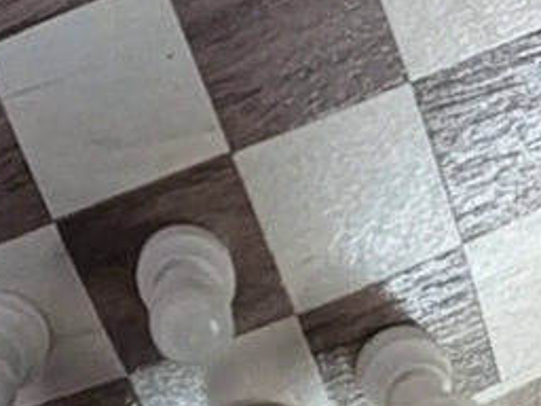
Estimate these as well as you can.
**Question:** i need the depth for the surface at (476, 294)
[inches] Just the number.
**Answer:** 4.9

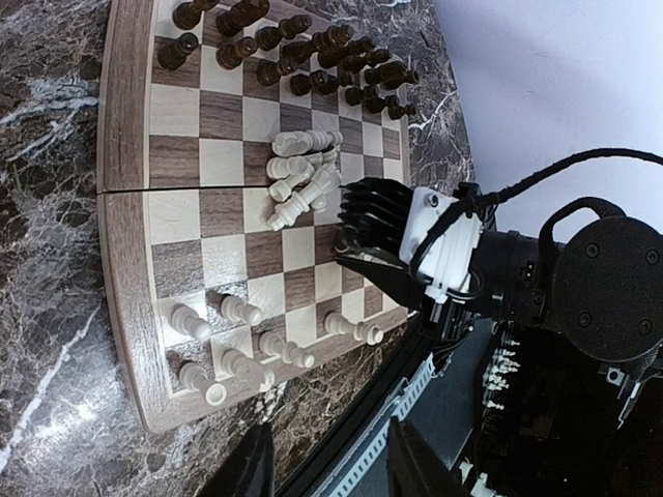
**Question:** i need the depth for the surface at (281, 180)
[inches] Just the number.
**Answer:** 8.8

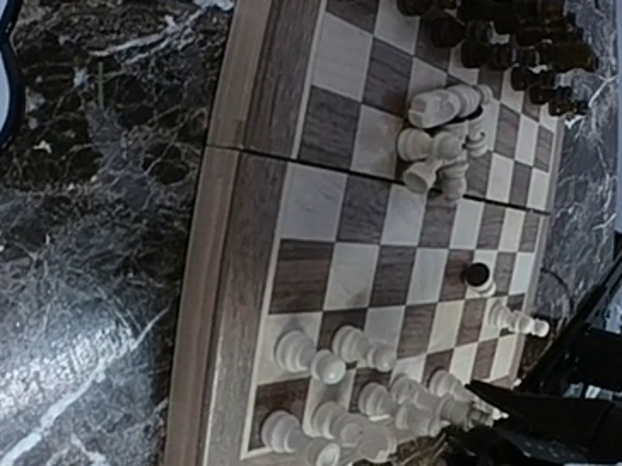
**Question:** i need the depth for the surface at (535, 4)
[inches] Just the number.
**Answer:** 9.9

